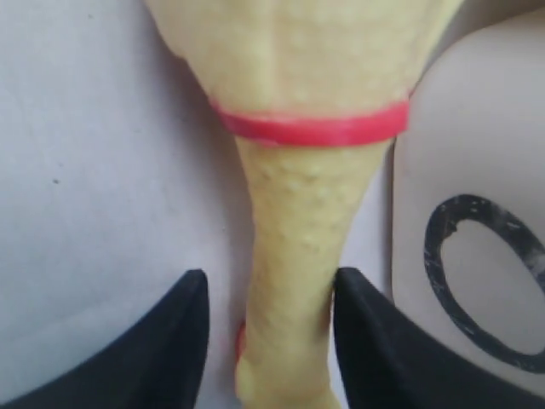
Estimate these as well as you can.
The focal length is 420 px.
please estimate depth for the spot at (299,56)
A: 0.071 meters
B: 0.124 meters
A
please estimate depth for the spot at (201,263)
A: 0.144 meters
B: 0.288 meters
A
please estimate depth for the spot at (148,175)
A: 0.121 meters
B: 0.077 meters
A
